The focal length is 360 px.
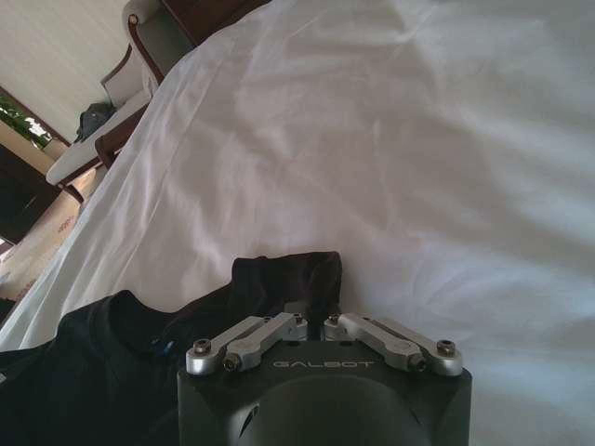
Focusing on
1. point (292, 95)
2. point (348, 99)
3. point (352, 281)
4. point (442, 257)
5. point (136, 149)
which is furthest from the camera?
point (136, 149)

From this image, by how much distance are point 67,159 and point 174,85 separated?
2.739m

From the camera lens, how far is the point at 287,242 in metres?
0.303

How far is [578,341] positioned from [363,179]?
0.179 meters

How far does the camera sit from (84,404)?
0.313 metres

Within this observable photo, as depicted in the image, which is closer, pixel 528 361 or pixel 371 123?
pixel 528 361

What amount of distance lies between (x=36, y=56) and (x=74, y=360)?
3.933 m

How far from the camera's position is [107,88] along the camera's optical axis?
3.294m

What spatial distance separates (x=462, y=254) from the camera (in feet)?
0.707

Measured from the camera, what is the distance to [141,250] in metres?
0.441

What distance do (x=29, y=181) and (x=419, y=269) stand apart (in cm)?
507.3

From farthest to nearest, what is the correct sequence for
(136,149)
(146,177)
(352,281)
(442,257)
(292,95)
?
(136,149) → (146,177) → (292,95) → (352,281) → (442,257)

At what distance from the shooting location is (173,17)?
8.324 feet

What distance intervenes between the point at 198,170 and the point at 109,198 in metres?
0.302

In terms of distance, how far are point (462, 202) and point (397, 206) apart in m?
0.044

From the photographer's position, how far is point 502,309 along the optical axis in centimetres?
18.7

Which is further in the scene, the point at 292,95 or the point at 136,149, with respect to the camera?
the point at 136,149

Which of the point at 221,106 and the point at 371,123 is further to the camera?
the point at 221,106

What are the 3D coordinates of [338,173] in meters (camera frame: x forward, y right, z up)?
(0.324, 0.041, 0.048)

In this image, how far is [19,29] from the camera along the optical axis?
121.19 inches

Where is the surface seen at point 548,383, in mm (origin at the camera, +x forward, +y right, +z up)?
(160, 113, -70)

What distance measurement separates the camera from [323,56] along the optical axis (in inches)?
20.33

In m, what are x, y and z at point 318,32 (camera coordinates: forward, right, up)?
(0.590, 0.041, 0.317)
